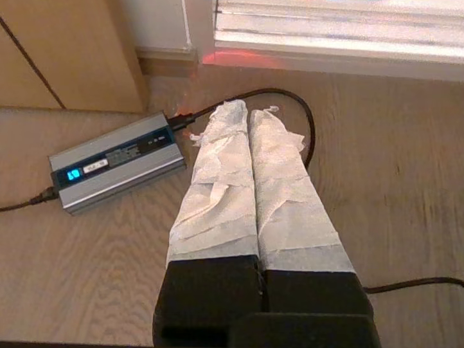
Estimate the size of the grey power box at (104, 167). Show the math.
Physical span: about 21.8 cm
Endpoints: (55, 188), (173, 138)
Apparent span = sqrt((173 - 55)^2 + (188 - 138)^2) = 128 px
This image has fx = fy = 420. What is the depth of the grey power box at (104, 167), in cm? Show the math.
Distance from the camera = focal length * physical span / apparent span = 420 * 21.8 / 128 = 71.5 cm
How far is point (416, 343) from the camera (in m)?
0.635
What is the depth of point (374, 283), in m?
0.671
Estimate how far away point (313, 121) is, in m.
0.799
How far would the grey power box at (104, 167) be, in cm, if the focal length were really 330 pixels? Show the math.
Distance from the camera = focal length * physical span / apparent span = 330 * 21.8 / 128 = 56.2 cm
